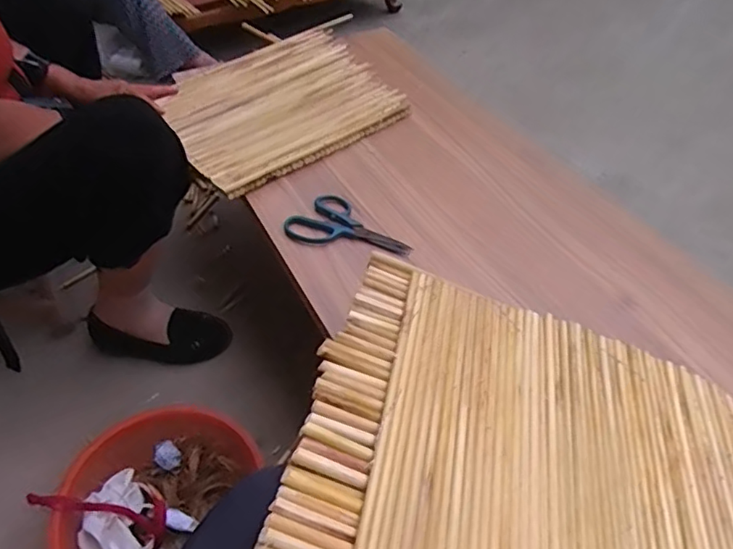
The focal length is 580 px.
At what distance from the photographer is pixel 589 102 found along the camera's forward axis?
1469 mm

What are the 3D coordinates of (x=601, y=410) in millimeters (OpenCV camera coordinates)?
(215, 124, 536)

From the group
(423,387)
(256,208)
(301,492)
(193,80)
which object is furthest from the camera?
(193,80)

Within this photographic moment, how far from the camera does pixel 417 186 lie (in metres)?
0.91

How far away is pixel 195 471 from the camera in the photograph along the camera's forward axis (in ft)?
2.60

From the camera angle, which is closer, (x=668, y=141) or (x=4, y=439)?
(x=4, y=439)

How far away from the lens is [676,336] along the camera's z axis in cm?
68.8

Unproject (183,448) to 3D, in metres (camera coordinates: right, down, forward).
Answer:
(-0.263, 0.249, 0.830)

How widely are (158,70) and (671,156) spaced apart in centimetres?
121.0

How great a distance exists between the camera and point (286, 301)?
1.03 metres

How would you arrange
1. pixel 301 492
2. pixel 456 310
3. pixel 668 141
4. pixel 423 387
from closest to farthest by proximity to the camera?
1. pixel 301 492
2. pixel 423 387
3. pixel 456 310
4. pixel 668 141

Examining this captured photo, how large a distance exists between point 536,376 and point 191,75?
2.824ft

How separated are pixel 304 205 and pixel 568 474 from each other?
541 mm

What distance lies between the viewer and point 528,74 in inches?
61.38

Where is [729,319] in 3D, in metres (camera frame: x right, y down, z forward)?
(0.433, 0.053, 0.700)

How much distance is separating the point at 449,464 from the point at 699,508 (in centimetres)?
22.7

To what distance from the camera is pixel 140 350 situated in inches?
38.12

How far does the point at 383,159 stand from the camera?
3.092ft

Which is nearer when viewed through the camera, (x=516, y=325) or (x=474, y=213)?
(x=516, y=325)

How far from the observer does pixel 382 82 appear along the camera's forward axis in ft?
3.44

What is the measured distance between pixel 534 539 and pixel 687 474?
0.18 metres

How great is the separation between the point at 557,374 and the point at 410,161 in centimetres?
49.3

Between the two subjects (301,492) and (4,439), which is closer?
(301,492)
